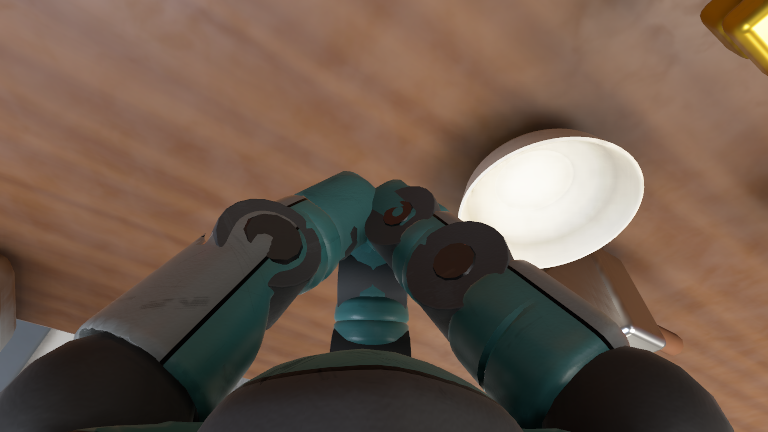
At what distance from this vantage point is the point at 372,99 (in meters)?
0.316

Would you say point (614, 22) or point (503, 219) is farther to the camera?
point (503, 219)

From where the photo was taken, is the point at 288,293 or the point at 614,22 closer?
the point at 288,293

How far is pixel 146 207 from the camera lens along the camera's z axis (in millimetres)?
401

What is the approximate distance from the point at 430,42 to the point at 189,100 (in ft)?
0.655

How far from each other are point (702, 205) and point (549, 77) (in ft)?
0.754

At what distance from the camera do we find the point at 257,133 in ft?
1.114

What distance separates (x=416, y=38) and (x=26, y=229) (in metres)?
0.463

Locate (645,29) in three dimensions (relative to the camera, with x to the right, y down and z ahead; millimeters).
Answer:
(186, -133, 277)

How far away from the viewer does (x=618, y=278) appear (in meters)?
0.397

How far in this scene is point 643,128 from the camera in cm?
33.0

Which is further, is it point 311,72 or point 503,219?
point 503,219

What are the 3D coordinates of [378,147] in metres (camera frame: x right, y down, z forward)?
(-0.005, -0.061, 0.347)

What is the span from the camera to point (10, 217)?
1.359 feet

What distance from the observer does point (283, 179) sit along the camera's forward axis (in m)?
0.374

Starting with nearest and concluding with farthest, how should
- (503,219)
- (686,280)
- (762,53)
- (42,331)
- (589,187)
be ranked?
(762,53)
(589,187)
(503,219)
(686,280)
(42,331)

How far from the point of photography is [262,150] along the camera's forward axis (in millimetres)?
351

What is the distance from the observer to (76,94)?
12.48 inches

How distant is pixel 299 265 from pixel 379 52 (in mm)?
248

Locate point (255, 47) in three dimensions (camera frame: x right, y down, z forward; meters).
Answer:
(-0.096, -0.125, 0.289)

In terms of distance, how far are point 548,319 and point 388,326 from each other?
5.6 cm

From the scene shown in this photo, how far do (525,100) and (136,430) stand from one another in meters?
0.327

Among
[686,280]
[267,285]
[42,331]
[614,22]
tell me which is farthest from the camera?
[42,331]
